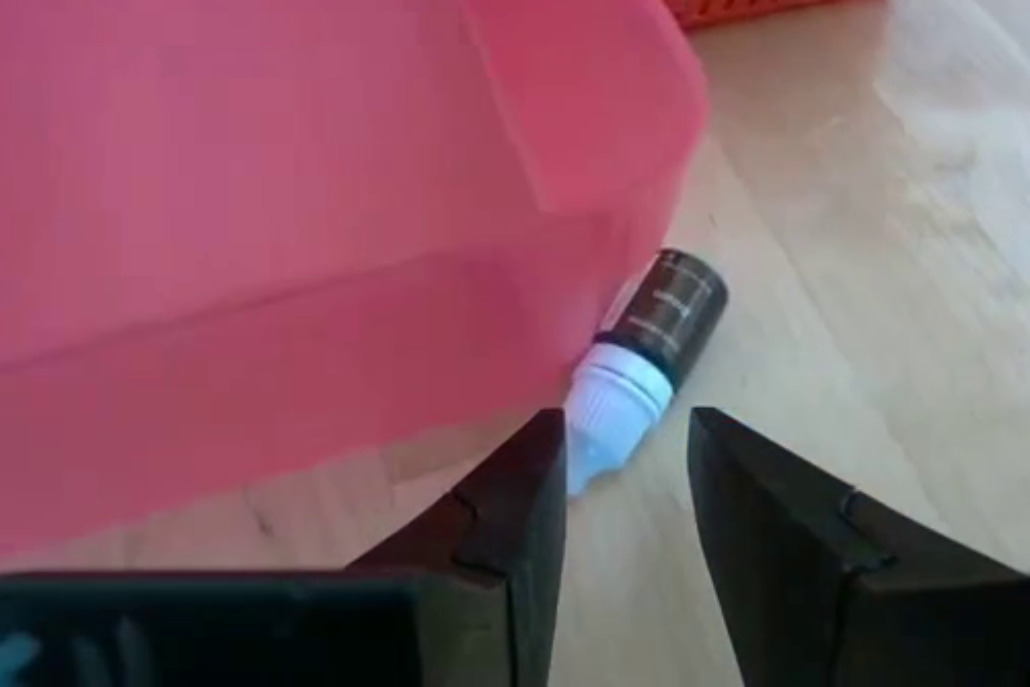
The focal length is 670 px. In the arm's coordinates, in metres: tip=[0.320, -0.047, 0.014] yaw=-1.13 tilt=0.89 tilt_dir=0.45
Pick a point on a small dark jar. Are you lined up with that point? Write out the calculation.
Small dark jar: pixel (650, 338)
Where the gripper would land if it went straight down: (621, 451)
Gap right in the image: about 0.006 m
Gap up in the image: about 0.019 m
Image right, in the arm's axes = (cos(yaw), sin(yaw)) = (cos(-1.13), sin(-1.13)) = (0.427, -0.904)
Image up, in the arm's axes = (-sin(yaw), cos(yaw)) = (0.904, 0.427)
Move = gap right * image right + gap up * image up = 0.006 * (0.427, -0.904) + 0.019 * (0.904, 0.427) = (0.020, 0.003) m
Goal = tip + move = (0.320, -0.047) + (0.020, 0.003) = (0.340, -0.044) m
Distance to move = sqrt(0.020^2 + 0.003^2) = 0.02022 m
Lined up (within 0.02 m)? 0.02022 >= 0.02, so no
